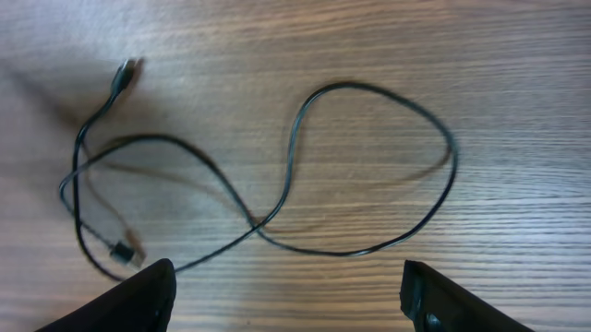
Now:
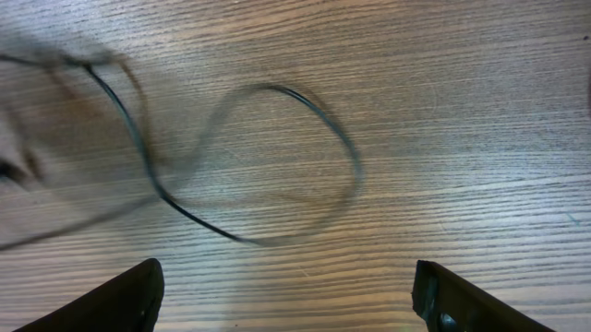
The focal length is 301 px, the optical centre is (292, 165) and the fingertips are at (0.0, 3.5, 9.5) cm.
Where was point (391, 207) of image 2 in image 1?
[419, 215]
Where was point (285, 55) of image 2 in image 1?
[329, 55]
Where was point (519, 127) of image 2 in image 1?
[560, 143]
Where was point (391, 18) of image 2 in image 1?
[440, 25]
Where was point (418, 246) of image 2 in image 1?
[442, 257]
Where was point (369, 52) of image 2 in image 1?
[414, 57]
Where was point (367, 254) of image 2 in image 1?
[389, 260]
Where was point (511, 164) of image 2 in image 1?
[547, 180]
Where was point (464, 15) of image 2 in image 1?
[515, 26]
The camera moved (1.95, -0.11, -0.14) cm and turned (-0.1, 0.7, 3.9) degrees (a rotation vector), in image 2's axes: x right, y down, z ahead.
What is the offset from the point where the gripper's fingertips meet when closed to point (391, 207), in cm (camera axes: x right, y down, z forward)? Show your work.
In image 1: (419, 215)
Lens distortion: small
With the camera's turn undone = (419, 215) rotated by (0.1, -0.7, -3.9) degrees = (418, 206)
Parallax in x = 418 - 391 = 27 px
Pixels from centre = 418 - 292 = 126 px
Depth = (focal length * move right - pixels from centre * move ahead) / parallax = (301 * 1.95 - 126 * (-0.14)) / 27 = (586.95 - (-17.64)) / 27 = 604.59 / 27 = 22.4 cm
Right of the camera = (x - centre x) * depth / focal length = (391 - 292) * 22.4 / 301 = 7.4 cm
Down from the camera = (y - centre y) * depth / focal length = (207 - 165) * 22.4 / 301 = 3.1 cm
From the fingertips = (right, down, depth) - fingertips = (7.4, 3.1, 22.4) - (0.0, 3.5, 9.5) = (7.4, -0.4, 12.9) cm
Between the fingers? no
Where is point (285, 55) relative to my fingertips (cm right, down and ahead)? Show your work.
In image 1: (329, 55)
Lens distortion: small
With the camera's turn undone = (329, 55) rotated by (0.1, -0.7, -3.9) degrees = (318, 52)
Parallax in x = 318 - 285 = 33 px
Pixels from centre = 318 - 292 = 26 px
Depth = (focal length * move right - pixels from centre * move ahead) / parallax = (301 * 1.95 - 26 * (-0.14)) / 33 = (586.95 - (-3.64)) / 33 = 590.59 / 33 = 17.9 cm
Right of the camera = (x - centre x) * depth / focal length = (285 - 292) * 17.9 / 301 = -0.4 cm
Down from the camera = (y - centre y) * depth / focal length = (55 - 165) * 17.9 / 301 = -6.5 cm
From the fingertips = (right, down, depth) - fingertips = (-0.4, -6.5, 17.9) - (0.0, 3.5, 9.5) = (-0.4, -10.0, 8.4) cm
Between the fingers? no
